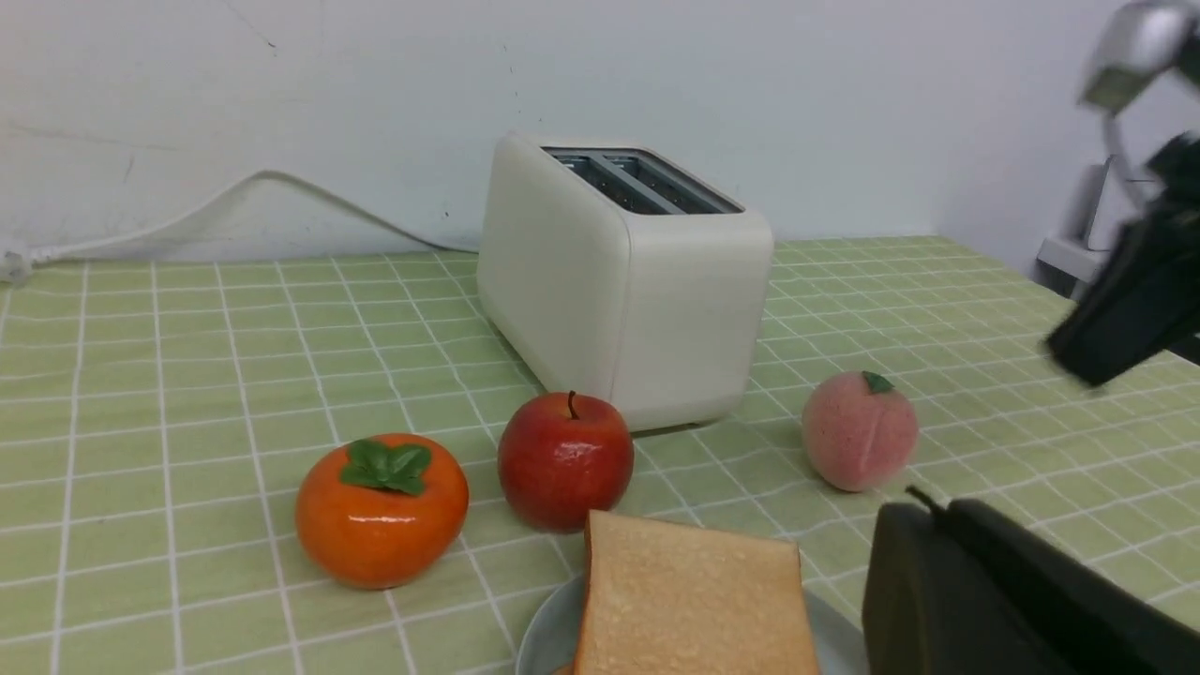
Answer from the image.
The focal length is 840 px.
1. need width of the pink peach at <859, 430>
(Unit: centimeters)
Maybe 7.3cm.
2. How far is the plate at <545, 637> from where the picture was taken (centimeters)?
Looks like 40.1cm.
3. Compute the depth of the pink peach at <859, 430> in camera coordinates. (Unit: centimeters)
Close to 53.9cm.
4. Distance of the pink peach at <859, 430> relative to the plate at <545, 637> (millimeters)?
Roughly 249mm.
